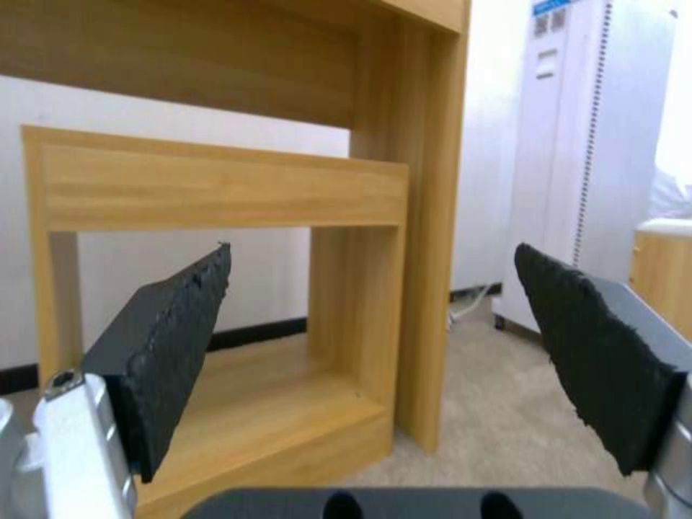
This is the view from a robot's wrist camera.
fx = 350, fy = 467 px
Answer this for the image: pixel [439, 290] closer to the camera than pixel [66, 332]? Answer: Nope
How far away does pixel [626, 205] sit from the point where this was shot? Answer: 1.346 m
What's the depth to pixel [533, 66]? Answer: 1.359 m
